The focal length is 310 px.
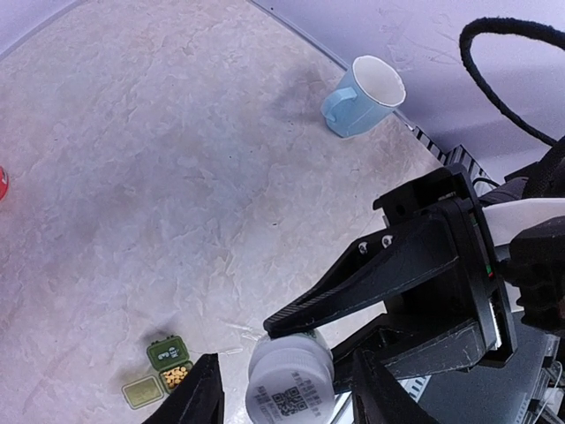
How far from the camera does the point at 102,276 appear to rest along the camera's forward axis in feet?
0.99

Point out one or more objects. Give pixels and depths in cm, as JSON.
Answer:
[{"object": "pale blue mug", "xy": [364, 96], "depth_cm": 35.2}, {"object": "white pill bottle", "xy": [290, 384], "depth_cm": 7.5}, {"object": "containers", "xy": [163, 372], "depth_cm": 28.1}]

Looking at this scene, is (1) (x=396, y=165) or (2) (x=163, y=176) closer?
(2) (x=163, y=176)

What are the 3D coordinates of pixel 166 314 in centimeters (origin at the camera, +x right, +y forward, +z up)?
(-12.9, 31.5, -11.2)

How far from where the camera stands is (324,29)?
54.1 cm

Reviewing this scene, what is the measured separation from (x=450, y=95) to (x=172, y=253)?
1.739ft

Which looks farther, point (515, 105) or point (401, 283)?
point (515, 105)

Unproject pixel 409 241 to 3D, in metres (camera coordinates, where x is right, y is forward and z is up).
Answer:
(0.046, 0.109, -0.011)

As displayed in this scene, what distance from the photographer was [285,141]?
1.392ft

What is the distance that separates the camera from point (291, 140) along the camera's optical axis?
0.43 meters

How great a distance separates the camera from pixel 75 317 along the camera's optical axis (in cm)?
27.9

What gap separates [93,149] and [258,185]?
218 mm

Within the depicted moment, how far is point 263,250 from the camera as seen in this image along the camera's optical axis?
37.2 cm

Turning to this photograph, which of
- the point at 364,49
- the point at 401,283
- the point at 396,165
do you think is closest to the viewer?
the point at 401,283

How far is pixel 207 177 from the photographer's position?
14.74 inches

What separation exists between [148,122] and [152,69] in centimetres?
9.2

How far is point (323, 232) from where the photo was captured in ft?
1.33

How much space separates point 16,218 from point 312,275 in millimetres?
380
